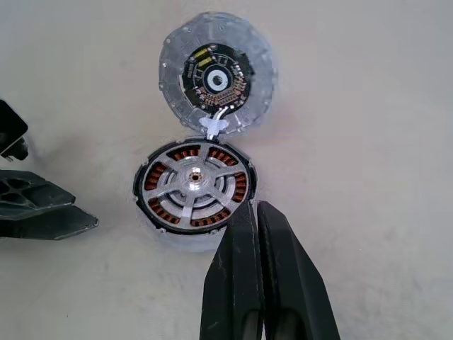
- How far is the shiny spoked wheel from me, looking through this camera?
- about 8.2 inches
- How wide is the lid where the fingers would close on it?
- about 3.3 inches
